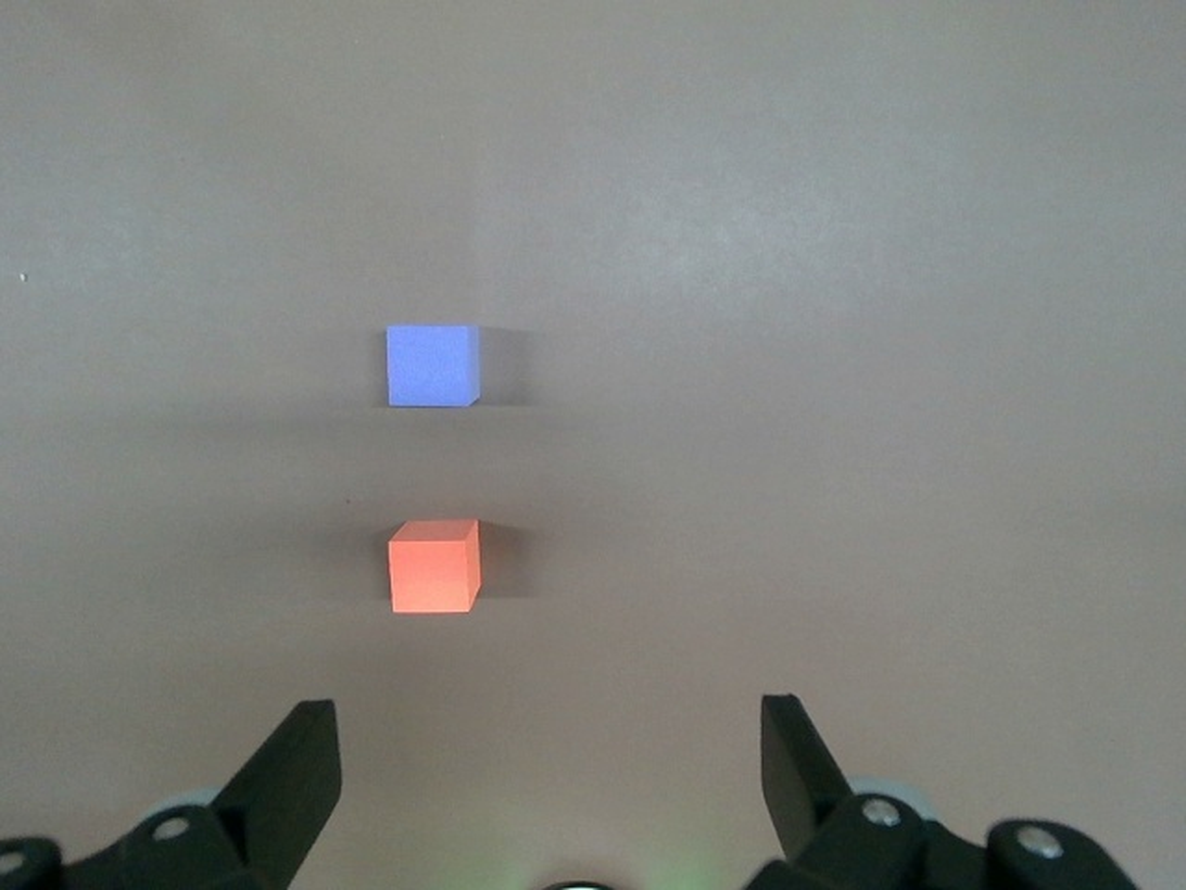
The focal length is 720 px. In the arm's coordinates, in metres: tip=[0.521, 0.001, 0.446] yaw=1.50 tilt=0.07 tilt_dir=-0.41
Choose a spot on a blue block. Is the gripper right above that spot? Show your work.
Blue block: at (434, 366)
Where the gripper would land: (591, 424)
Gap right in the image ≈ -0.115 m
Gap up in the image ≈ 0.054 m
Image right, in the arm's axes = (cos(yaw), sin(yaw)) = (cos(1.50), sin(1.50)) = (0.071, 0.997)
Image up, in the arm's axes = (-sin(yaw), cos(yaw)) = (-0.997, 0.071)
Move = gap right × image right + gap up × image up = -0.115 × (0.071, 0.997) + 0.054 × (-0.997, 0.071) = (-0.062, -0.111) m
New position = tip + move = (0.521, 0.001) + (-0.062, -0.111) = (0.459, -0.110) m
Length of the move = √((-0.062)² + (-0.111)²) = 0.127 m
Lined up (within 0.02 m)? 0.127 ≥ 0.02, so no
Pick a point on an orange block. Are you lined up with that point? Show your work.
Orange block: at (434, 557)
Where the gripper would land: (591, 424)
Gap right in the image ≈ -0.124 m
Gap up in the image ≈ -0.095 m
Image right, in the arm's axes = (cos(yaw), sin(yaw)) = (cos(1.50), sin(1.50)) = (0.071, 0.997)
Image up, in the arm's axes = (-sin(yaw), cos(yaw)) = (-0.997, 0.071)
Move = gap right × image right + gap up × image up = -0.124 × (0.071, 0.997) + (-0.095) × (-0.997, 0.071) = (0.086, -0.130) m
New position = tip + move = (0.521, 0.001) + (0.086, -0.130) = (0.607, -0.129) m
Length of the move = √(0.086² + (-0.130)²) = 0.156 m
Lined up (within 0.02 m)? 0.156 ≥ 0.02, so no
